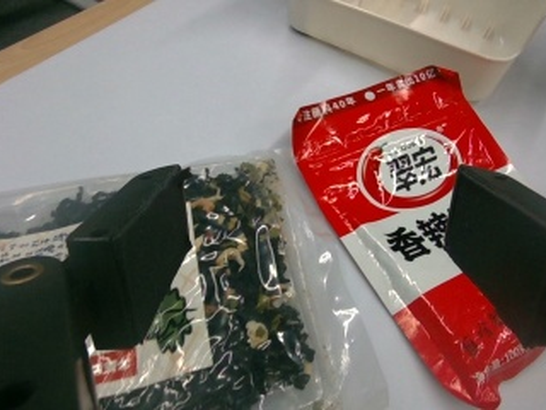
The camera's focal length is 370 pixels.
> Point column 391, row 347 is how far from the camera? (Unit: centimeters) Number only.
20.7
> Farther one, the red packet located at column 410, row 187 or point column 511, row 26?
point column 511, row 26
> Please identify which of point column 212, row 386 and point column 531, row 251 is nearest the camera.
point column 531, row 251
> Is the separation between point column 388, row 147 and the camera under 70cm? True or false?
True
> I'd like the distance from the camera to point column 307, row 91. (Unit: centimeters) Number only.
33.2
> Please tell me the depth of point column 118, row 221 as seen from the camera. (Unit: centimeters) Number only.
7.8
> Could you work out the distance between the red packet located at column 410, row 187 and point column 307, row 91? (Unit: centimeters) Number only.
13.0
